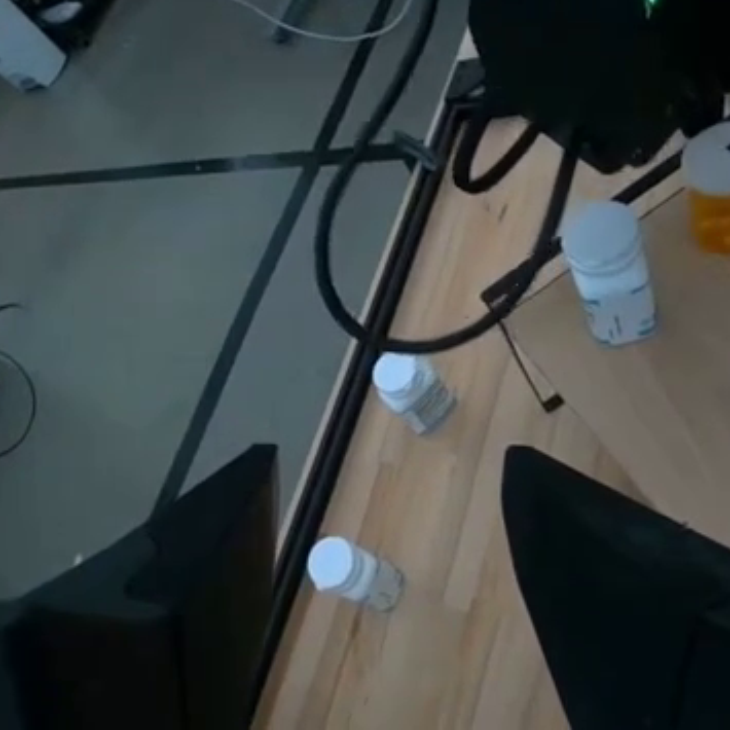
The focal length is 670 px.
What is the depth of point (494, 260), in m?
0.660
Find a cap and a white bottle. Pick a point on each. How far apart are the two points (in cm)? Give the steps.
Cap: at (722, 173), depth ≈ 35.0 cm
White bottle: at (605, 237), depth ≈ 34.4 cm
Offset in the image plane ≈ 7.4 cm
Depth offset = 35.0 - 34.4 = 0.6 cm
Straight-line distance = √(offset in the image plane² + depth offset²) = √(7.4² + 0.6²) = 7.4 cm
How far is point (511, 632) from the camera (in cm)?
49.5
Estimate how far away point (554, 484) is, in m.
0.090
